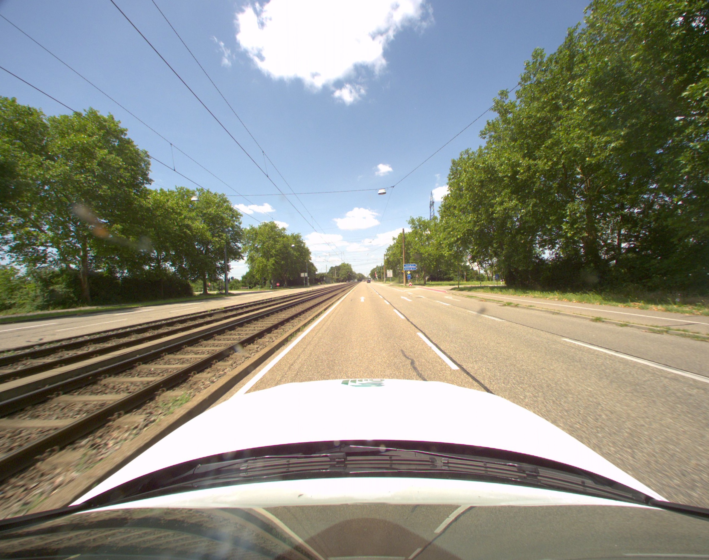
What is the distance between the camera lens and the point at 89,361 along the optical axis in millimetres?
5102

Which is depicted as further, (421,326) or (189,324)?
(189,324)

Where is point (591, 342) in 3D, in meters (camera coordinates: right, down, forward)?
(5.40, 1.48, 6.17)

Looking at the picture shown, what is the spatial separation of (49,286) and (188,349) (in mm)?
28545

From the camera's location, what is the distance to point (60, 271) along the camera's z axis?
27.4 m

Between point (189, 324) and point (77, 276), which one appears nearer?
point (189, 324)

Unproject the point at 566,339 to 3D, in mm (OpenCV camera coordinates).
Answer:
(5090, 1481, 6525)

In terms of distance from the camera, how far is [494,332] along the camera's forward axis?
24.6 feet

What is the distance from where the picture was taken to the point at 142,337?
718 cm

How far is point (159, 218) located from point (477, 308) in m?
29.2

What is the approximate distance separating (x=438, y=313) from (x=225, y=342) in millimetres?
8364

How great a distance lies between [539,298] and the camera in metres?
17.0

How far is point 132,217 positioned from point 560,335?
33299mm

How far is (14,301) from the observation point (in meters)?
21.9

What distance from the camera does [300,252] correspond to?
7938 centimetres

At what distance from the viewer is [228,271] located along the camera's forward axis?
1868 inches

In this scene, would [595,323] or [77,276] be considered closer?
[595,323]

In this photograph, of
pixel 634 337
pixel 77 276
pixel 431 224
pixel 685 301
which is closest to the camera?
pixel 634 337

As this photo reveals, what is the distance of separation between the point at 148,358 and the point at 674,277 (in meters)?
21.7

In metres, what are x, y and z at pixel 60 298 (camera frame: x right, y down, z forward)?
(-26.76, 1.79, 23.71)

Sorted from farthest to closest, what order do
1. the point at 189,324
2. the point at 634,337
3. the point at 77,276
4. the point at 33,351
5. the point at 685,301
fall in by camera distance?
the point at 77,276 → the point at 685,301 → the point at 189,324 → the point at 634,337 → the point at 33,351

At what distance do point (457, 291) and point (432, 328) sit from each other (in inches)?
881

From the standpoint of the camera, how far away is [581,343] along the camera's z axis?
611 centimetres
